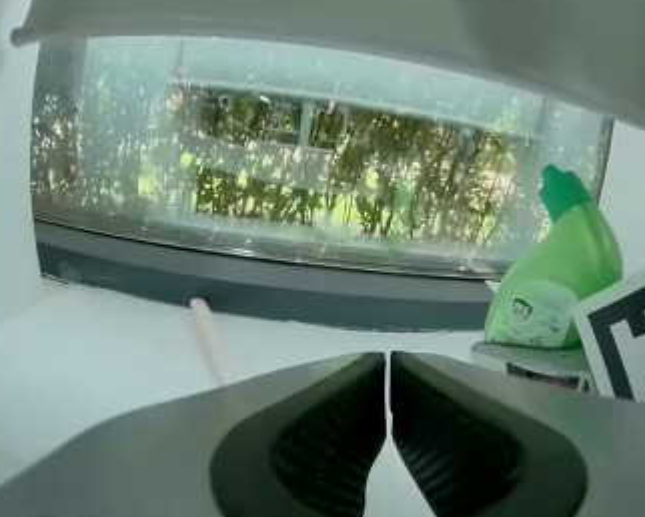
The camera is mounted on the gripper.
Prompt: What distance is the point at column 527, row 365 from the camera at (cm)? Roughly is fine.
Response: 14 cm

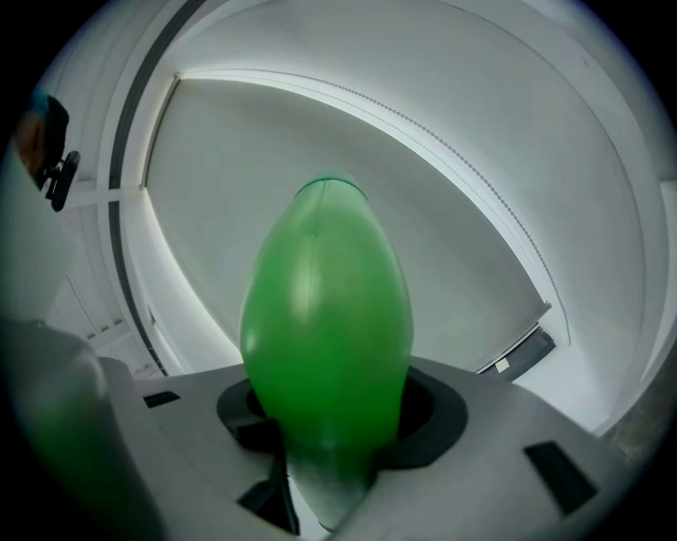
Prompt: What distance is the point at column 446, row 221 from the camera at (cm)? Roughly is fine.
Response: 22 cm

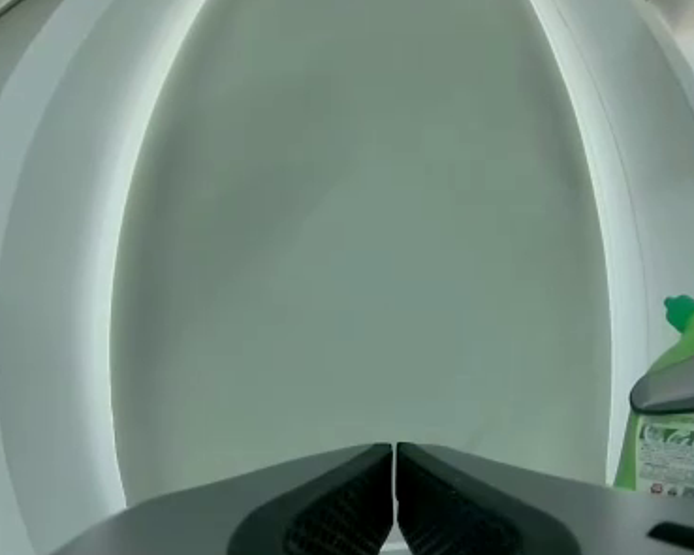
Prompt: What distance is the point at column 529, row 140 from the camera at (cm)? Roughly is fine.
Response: 41 cm

